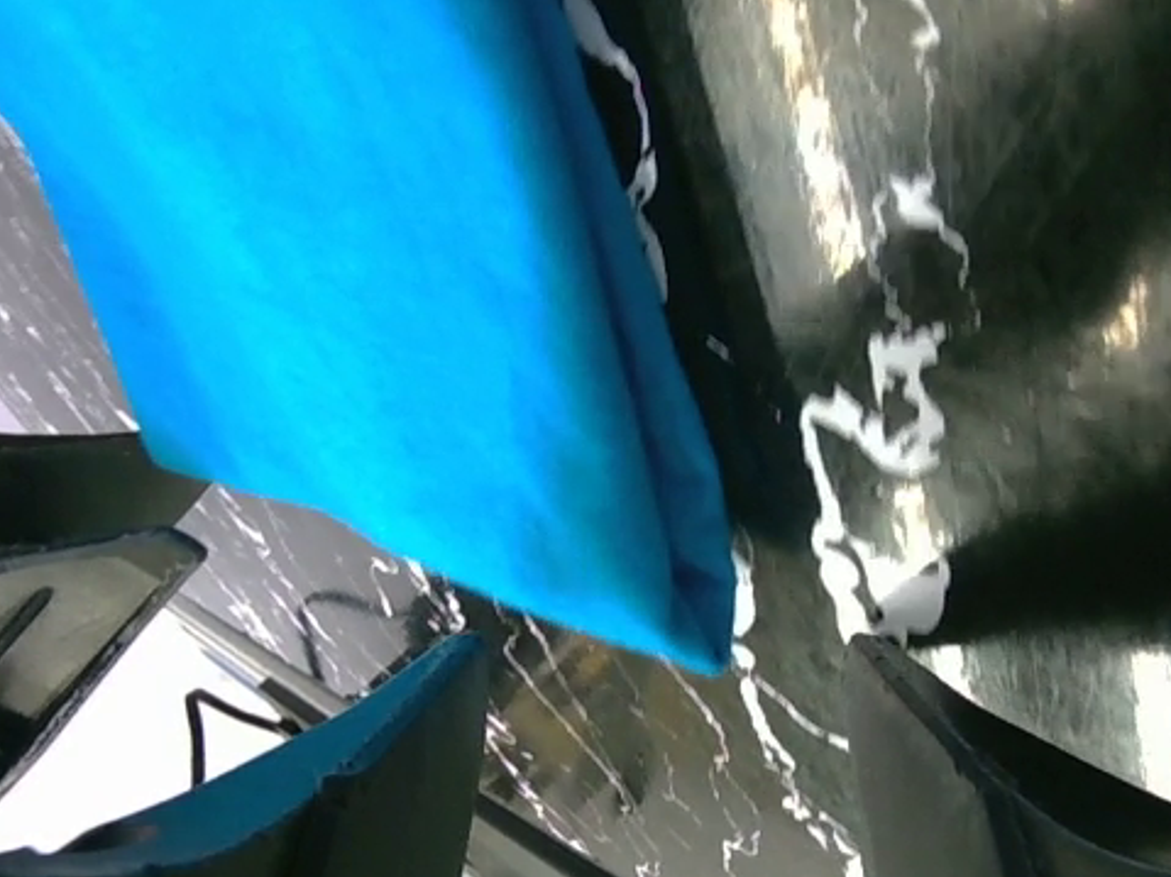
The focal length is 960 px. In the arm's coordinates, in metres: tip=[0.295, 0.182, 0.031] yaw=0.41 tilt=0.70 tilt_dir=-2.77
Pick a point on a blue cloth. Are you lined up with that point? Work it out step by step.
Blue cloth: at (319, 157)
Where the gripper would land if lowered vertically: (676, 640)
Offset right in the image ≈ -0.058 m
Offset up in the image ≈ 0.063 m
Image right, in the arm's axes = (cos(yaw), sin(yaw)) = (cos(0.41), sin(0.41)) = (0.917, 0.399)
Image up, in the arm's axes = (-sin(yaw), cos(yaw)) = (-0.399, 0.917)
Move = offset right × image right + offset up × image up = -0.058 × (0.917, 0.399) + 0.063 × (-0.399, 0.917) = (-0.078, 0.035) m
Target = tip + move = (0.295, 0.182) + (-0.078, 0.035) = (0.217, 0.217) m
Distance to move = √((-0.078)² + 0.035²) = 0.085 m
Lined up (within 0.02 m)? 0.085 ≥ 0.02, so no
